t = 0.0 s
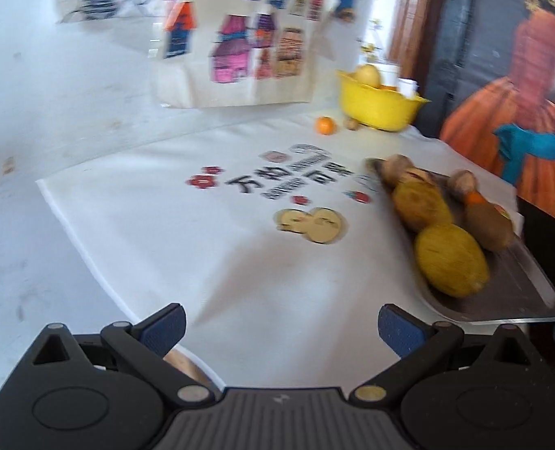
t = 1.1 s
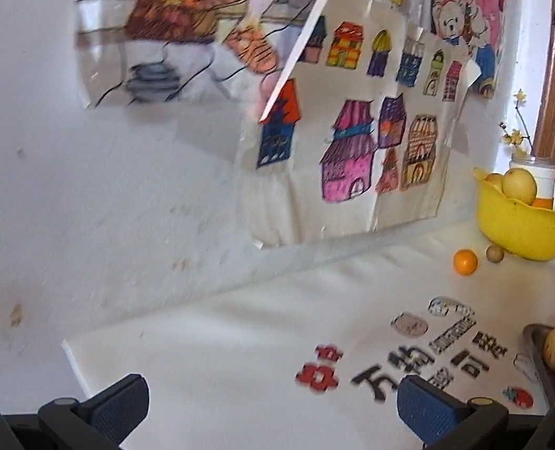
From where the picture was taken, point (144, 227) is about 29.9 cm away.
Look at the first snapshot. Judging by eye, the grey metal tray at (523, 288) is 24.6 cm from the camera.
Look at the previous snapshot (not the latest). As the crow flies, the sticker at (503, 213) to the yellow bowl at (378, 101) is 37.6 cm.
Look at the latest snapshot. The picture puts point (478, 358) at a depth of 31.0 cm.
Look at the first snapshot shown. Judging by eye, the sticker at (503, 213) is 27.8 cm from the camera.
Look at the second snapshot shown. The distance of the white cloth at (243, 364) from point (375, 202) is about 26.6 cm.
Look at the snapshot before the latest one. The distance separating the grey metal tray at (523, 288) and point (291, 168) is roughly 32.1 cm.
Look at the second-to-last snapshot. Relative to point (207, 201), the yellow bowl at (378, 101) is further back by 27.2 cm.
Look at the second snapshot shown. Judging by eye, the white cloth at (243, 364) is 27.9 cm from the camera.
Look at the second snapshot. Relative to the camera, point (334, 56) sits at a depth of 34.2 cm.
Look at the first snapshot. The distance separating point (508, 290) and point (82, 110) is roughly 51.6 cm.
